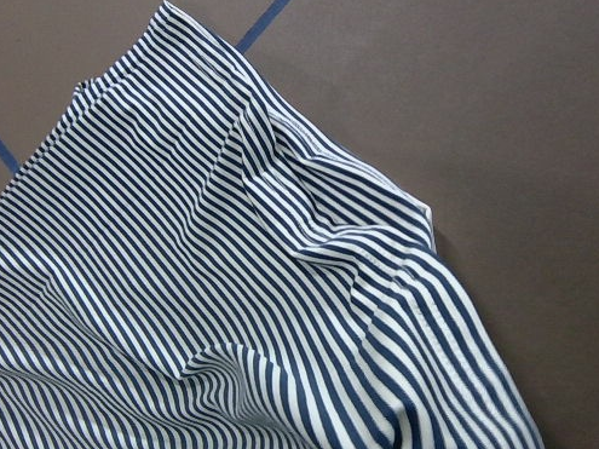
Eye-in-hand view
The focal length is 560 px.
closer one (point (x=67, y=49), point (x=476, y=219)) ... Point (x=476, y=219).
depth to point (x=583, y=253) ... 30 centimeters.
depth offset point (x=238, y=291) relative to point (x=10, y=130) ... -12 centimeters.
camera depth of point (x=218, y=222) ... 37 centimeters.
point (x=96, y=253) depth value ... 40 centimeters.
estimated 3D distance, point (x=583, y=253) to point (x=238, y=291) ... 20 centimeters.
